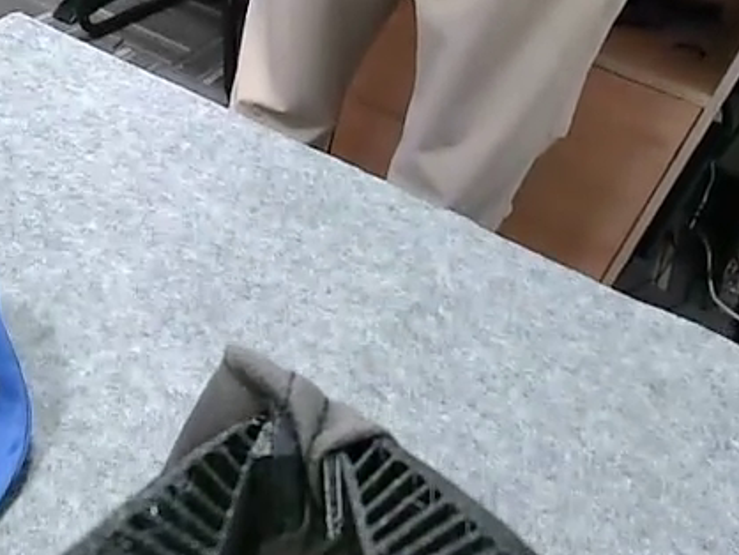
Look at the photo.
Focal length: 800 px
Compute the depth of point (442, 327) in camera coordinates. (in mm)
It's about 467mm away.
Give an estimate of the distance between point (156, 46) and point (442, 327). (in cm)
They're about 160.4cm apart.
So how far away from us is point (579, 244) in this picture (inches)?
52.2in or so.
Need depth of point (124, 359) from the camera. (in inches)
I'd say 16.0in.
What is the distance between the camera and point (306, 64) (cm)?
92.0cm.
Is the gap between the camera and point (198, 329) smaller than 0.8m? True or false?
True.
